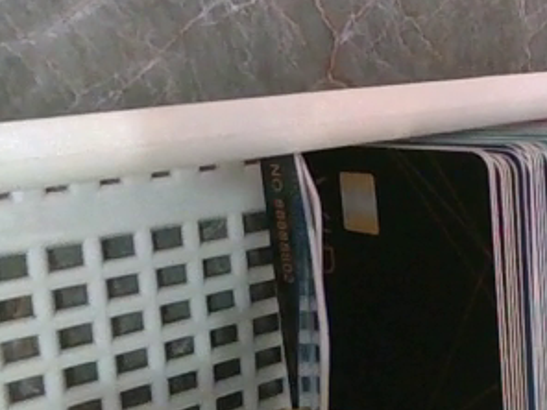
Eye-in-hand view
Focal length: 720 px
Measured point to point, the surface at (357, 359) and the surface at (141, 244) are 4.5 cm apart.
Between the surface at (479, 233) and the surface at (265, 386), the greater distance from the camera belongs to the surface at (265, 386).
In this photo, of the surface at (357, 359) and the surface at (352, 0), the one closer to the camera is the surface at (357, 359).
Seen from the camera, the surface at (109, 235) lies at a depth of 13.4 cm.
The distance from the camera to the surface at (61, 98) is 13.1 cm.
